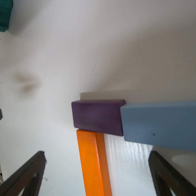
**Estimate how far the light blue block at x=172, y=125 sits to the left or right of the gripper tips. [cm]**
5.4 cm right.

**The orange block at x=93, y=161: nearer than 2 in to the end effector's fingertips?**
Yes.

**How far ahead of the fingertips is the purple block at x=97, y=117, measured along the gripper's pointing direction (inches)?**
1.1 in.

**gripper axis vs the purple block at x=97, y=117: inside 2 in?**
Yes.

